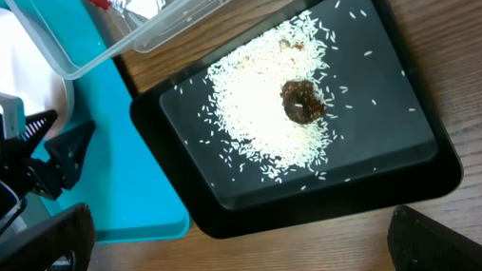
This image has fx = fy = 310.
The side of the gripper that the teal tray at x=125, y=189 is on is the left.
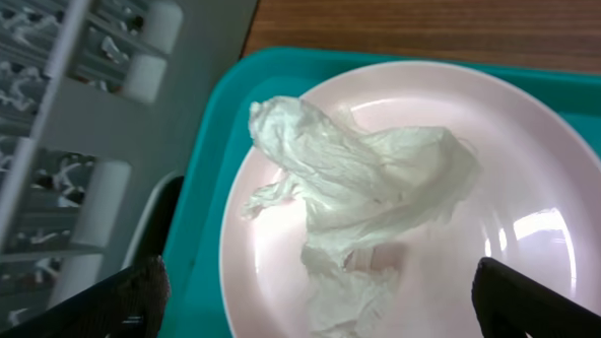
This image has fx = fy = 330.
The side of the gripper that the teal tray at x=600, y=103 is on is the right.
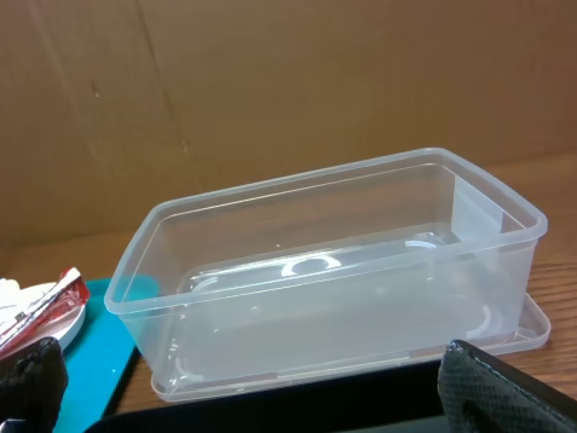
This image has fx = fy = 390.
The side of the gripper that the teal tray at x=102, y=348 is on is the left.
